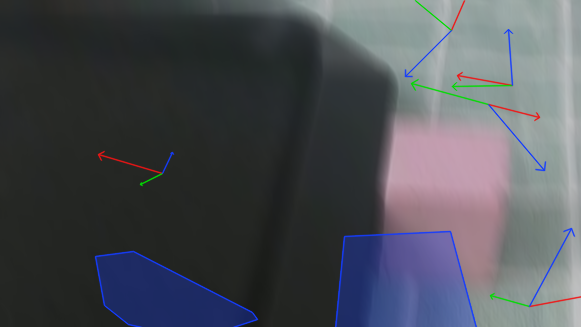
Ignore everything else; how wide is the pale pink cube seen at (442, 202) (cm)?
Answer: Something like 3.4cm.
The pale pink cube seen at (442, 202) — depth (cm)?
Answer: 31.8cm or so.
